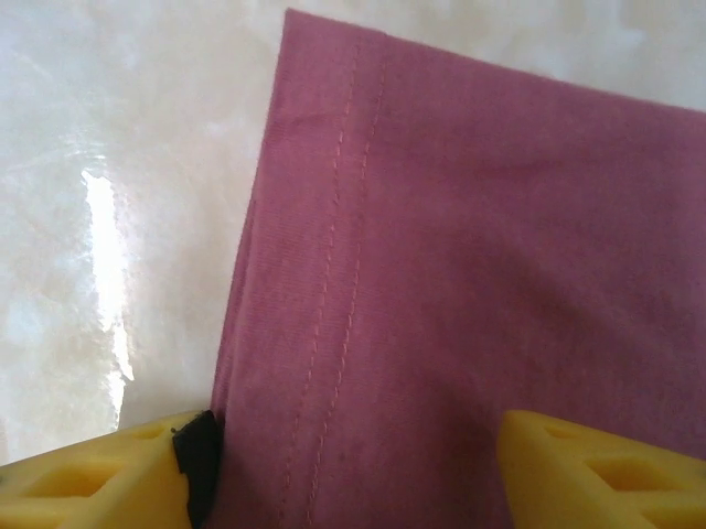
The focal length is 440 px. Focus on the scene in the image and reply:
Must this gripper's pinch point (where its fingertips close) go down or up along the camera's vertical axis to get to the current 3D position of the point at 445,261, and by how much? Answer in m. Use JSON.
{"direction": "up", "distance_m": 0.037}

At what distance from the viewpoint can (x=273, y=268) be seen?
0.09 meters

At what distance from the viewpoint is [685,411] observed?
10.3cm

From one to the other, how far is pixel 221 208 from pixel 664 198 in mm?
107

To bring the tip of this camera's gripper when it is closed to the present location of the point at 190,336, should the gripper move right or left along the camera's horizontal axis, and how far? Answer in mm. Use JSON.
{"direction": "left", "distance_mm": 36}

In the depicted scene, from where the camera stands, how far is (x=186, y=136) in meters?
0.10

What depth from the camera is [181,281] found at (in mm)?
94

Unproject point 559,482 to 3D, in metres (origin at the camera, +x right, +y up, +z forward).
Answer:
(0.033, -0.034, 0.068)

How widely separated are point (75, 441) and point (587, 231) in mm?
124

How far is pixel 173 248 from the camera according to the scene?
9.4 cm

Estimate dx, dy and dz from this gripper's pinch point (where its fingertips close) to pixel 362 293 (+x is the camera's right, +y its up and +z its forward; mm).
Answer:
(1, 30, 2)

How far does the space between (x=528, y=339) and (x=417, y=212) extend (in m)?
0.04

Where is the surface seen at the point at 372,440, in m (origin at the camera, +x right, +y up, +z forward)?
(0.004, -0.037, 0.093)

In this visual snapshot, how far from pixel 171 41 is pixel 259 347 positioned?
0.232 ft

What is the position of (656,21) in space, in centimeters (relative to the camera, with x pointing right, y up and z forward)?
(7.8, 6.4, 11.1)

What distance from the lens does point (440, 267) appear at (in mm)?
99

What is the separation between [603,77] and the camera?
10.8 cm

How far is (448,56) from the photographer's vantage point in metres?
0.10

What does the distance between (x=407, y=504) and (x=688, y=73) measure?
0.13 metres

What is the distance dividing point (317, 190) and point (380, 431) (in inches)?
2.13

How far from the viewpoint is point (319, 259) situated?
0.09 m

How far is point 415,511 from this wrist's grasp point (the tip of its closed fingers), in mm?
22
